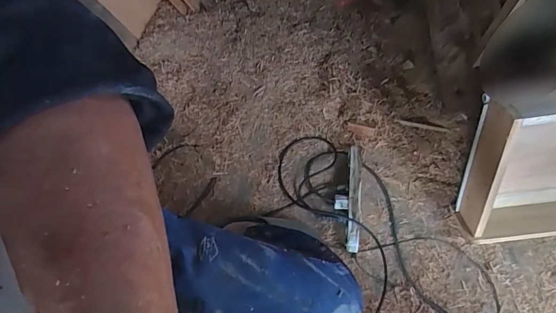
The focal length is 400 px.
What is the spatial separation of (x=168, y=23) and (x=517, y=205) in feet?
3.534

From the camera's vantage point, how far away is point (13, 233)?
0.526ft

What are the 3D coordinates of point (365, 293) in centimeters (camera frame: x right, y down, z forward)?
(21.4, 33.4, 97.8)

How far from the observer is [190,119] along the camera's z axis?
1130mm

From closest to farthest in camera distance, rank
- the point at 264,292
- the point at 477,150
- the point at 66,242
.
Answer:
the point at 66,242
the point at 264,292
the point at 477,150

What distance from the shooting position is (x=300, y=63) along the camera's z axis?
112.1 cm

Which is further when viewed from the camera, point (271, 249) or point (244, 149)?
point (244, 149)

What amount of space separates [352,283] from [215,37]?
892mm

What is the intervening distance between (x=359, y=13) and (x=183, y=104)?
0.591 m

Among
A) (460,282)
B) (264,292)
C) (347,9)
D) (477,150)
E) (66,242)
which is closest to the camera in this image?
(66,242)

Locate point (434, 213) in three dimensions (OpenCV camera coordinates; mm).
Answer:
(406, 149, 1044)

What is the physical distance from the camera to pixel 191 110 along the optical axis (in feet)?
3.728

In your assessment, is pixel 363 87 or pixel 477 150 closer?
pixel 477 150

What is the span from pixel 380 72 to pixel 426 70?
0.139 m

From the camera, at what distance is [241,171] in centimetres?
107.6

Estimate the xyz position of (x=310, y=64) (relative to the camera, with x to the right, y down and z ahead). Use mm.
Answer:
(90, -256, 1121)

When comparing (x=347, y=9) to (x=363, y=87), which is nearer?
(x=363, y=87)

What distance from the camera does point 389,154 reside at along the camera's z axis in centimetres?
108.2

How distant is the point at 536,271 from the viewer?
3.304ft

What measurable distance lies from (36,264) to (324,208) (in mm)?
910

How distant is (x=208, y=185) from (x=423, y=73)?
67.2cm

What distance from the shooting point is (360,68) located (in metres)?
1.130

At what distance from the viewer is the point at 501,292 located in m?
0.985
